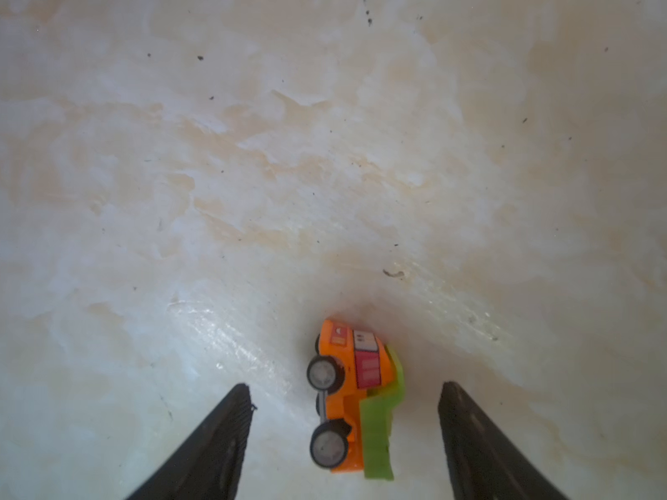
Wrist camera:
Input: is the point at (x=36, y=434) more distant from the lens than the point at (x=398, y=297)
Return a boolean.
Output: True
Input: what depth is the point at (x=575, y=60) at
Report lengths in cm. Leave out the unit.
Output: 11.3
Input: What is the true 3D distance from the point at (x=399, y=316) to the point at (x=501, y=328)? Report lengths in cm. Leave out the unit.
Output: 4.3
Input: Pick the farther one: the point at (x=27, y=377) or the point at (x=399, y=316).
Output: point at (x=27, y=377)
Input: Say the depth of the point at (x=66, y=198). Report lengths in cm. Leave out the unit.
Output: 14.0
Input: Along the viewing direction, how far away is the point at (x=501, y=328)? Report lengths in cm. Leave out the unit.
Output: 11.8
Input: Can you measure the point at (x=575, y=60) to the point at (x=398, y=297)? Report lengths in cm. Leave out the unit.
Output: 12.0
